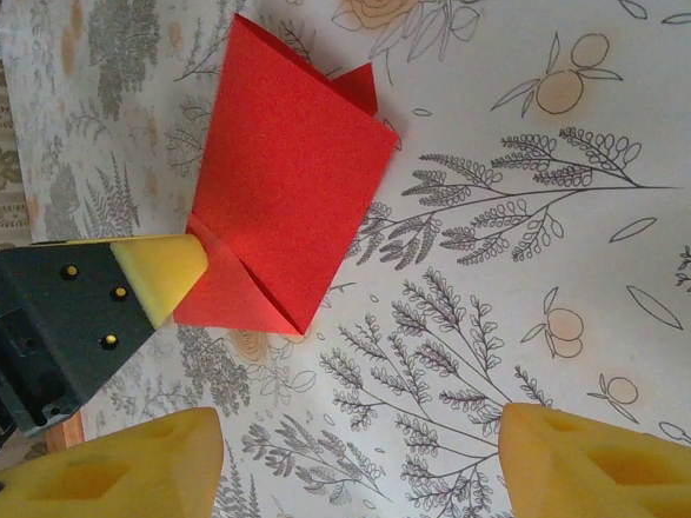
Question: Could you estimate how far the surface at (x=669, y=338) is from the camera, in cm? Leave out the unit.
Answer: 10.4

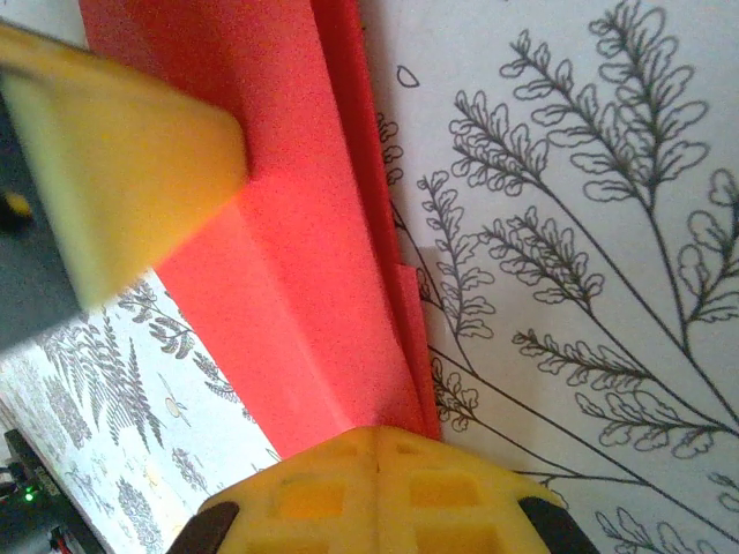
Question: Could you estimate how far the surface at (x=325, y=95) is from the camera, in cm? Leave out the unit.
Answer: 7.1

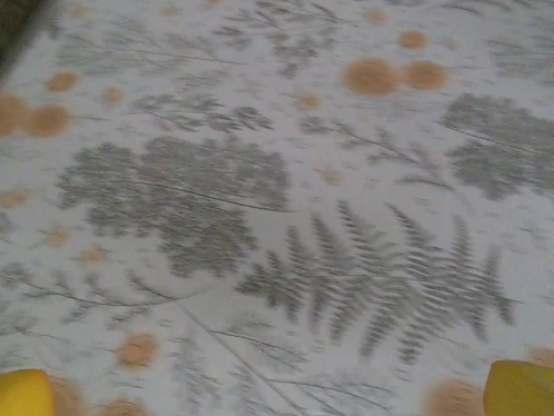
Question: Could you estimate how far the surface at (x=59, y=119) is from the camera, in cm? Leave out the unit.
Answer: 31.8

